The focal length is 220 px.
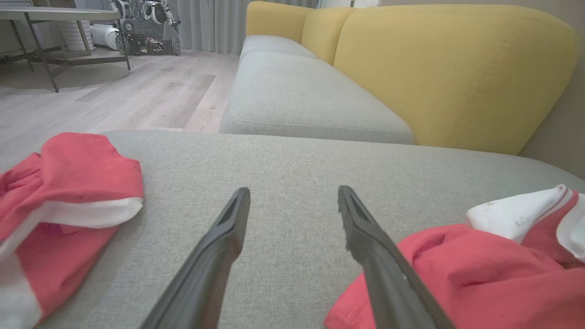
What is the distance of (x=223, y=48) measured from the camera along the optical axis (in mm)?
3255

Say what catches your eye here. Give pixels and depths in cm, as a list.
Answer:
- garment [480,269]: 16.3 cm

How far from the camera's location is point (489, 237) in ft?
0.587

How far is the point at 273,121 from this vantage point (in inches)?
22.19

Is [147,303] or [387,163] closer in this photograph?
[147,303]

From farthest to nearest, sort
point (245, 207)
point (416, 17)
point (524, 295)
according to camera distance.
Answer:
point (416, 17) > point (524, 295) > point (245, 207)

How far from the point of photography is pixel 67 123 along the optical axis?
3.516 ft

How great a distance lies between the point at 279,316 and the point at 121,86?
2.037 m

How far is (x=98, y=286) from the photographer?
0.535 ft

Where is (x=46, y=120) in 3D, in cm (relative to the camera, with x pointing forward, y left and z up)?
(106.8, 125.1, 27.5)

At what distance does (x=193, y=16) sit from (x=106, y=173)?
145.32 inches

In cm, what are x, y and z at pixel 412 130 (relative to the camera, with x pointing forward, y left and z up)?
(71.7, -39.0, 14.3)

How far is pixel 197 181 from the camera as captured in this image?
27.2 centimetres

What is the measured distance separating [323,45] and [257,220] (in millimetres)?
1741

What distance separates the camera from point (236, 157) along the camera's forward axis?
0.329m

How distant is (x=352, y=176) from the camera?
31.4cm

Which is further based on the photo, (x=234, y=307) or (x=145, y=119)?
(x=145, y=119)

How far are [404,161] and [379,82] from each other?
2.227 feet
